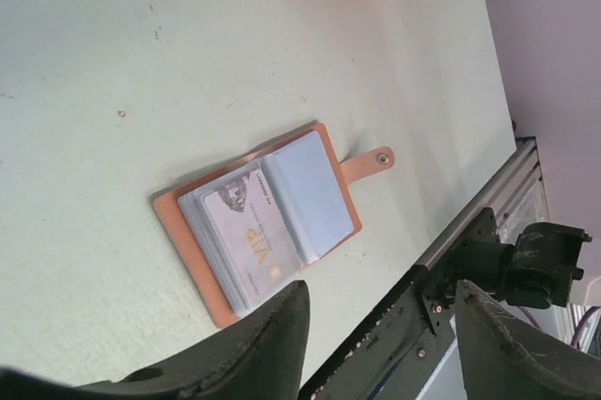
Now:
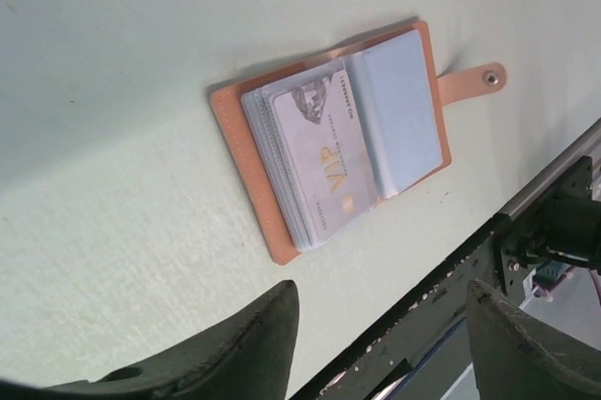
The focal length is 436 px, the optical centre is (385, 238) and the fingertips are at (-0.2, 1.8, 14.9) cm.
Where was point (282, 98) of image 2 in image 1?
[210, 196]
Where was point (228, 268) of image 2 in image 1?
[178, 337]
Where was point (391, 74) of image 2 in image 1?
[299, 166]
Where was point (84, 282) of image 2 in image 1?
[56, 361]
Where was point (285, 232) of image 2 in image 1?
[224, 302]
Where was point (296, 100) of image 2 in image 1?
[222, 196]
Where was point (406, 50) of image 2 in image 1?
[309, 146]
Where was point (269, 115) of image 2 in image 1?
[201, 211]
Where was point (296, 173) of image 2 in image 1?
[228, 252]
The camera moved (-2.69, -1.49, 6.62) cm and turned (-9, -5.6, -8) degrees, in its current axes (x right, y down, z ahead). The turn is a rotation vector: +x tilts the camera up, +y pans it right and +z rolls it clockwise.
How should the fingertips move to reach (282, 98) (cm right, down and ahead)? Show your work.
In image 1: (210, 196)
Lens distortion: small
Corrected for the turn = (210, 196) rotated by (9, 5.6, 8) degrees = (265, 107)
Parallax in x = 265 - 282 = -17 px
Pixels from centre = 265 - 385 = -120 px
Depth = (focal length × move right - pixels from centre × move ahead) / parallax = (436 × (-2.69) - (-120) × 6.62) / (-17) = (-1172.84 - (-794.4)) / (-17) = -378.44 / (-17) = 22.3 cm
Right of the camera = (x - centre x) × depth / focal length = (282 - 385) × 22.3 / 436 = -5.3 cm
Down from the camera = (y - centre y) × depth / focal length = (98 - 238) × 22.3 / 436 = -7.2 cm
From the fingertips = (right, down, depth) - fingertips = (-5.3, -7.2, 22.3) - (-0.2, 1.8, 14.9) = (-5.1, -9.0, 7.4) cm
Is that point where the fingertips would close? no
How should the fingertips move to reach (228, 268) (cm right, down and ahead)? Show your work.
In image 1: (178, 337)
Lens distortion: small
Corrected for the turn = (178, 337) rotated by (9, 5.6, 8) degrees = (225, 240)
Parallax in y = 240 - 268 = -28 px
Pixels from centre = 240 - 238 = 2 px
Depth = (focal length × move down - pixels from centre × move ahead) / parallax = (436 × (-1.49) - 2 × 6.62) / (-28) = (-649.64 - 13.24) / (-28) = -662.88 / (-28) = 23.7 cm
Right of the camera = (x - centre x) × depth / focal length = (228 - 385) × 23.7 / 436 = -8.5 cm
Down from the camera = (y - centre y) × depth / focal length = (268 - 238) × 23.7 / 436 = 1.6 cm
From the fingertips = (right, down, depth) - fingertips = (-8.5, 1.6, 23.7) - (-0.2, 1.8, 14.9) = (-8.3, -0.2, 8.8) cm
Is that point where the fingertips would close? no
